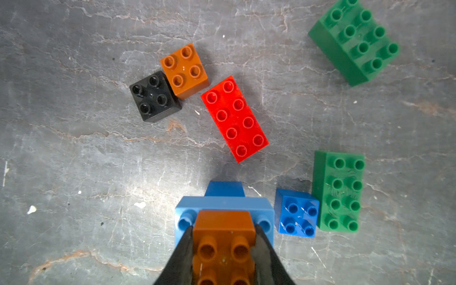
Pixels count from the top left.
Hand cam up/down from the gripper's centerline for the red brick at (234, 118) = up
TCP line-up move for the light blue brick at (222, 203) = left: 0.1 inches, up: 0.2 inches
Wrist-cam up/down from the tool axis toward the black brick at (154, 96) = up
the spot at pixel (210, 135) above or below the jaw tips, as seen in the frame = above
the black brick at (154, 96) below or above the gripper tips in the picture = above
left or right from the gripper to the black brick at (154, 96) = left
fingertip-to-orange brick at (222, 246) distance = 0.6 inches
